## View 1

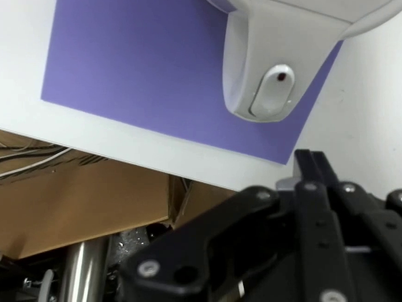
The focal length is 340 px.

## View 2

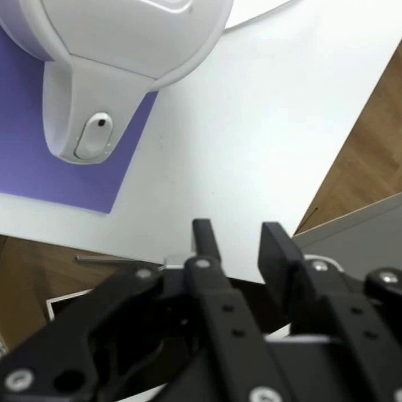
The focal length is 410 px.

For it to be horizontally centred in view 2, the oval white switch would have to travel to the right.
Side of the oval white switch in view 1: right.
